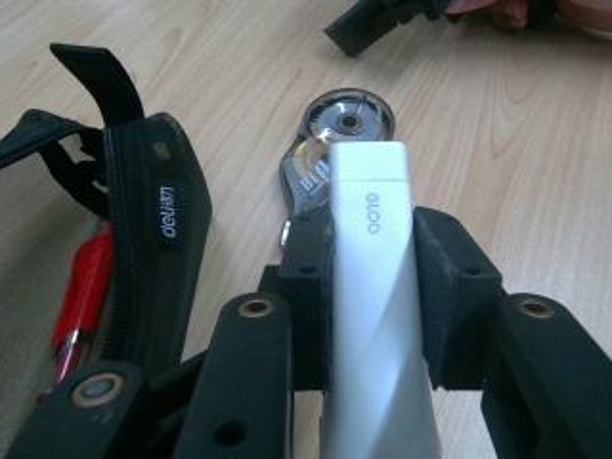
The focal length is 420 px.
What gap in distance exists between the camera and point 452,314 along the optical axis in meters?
0.07

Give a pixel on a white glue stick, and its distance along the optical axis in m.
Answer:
[377,295], 0.092 m

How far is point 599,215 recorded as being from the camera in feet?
0.65

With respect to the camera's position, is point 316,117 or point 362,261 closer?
point 362,261

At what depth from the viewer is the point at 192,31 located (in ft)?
0.94

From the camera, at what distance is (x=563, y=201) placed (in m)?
0.20

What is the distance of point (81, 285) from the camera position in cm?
18.3

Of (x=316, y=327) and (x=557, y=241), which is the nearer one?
(x=316, y=327)

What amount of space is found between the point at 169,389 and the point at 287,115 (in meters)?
0.20

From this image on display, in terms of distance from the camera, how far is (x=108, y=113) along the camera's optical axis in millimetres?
172

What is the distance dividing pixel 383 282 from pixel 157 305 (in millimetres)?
62

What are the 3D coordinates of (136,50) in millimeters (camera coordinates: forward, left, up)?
(277, 110, 117)

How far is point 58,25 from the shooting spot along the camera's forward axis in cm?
29.4

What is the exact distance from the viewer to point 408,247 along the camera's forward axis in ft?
0.32

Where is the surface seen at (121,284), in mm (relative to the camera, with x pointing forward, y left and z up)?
(106, 46, -14)

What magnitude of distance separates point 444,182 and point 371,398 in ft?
0.50

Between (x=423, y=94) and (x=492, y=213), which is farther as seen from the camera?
(x=423, y=94)

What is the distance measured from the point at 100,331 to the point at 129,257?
91mm

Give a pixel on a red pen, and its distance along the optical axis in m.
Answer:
(85, 287), 0.182 m
